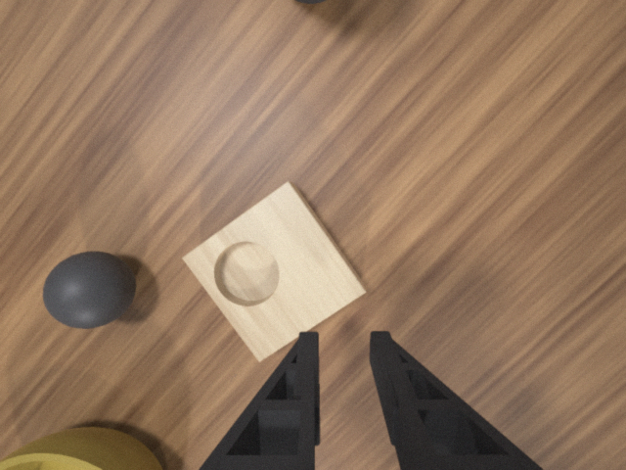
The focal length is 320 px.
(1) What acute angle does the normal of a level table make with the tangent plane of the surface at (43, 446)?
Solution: 5 degrees
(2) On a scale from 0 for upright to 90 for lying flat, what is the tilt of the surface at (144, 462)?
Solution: 21 degrees
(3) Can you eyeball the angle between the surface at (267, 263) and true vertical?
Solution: 90 degrees
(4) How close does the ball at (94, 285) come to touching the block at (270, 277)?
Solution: 3.3 cm
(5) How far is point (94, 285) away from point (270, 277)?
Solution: 8.3 cm
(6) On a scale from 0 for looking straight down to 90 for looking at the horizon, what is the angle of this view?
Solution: 7 degrees
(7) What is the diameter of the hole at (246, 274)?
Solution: 3.3 cm
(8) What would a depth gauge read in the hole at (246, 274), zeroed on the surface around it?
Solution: 0.9 cm
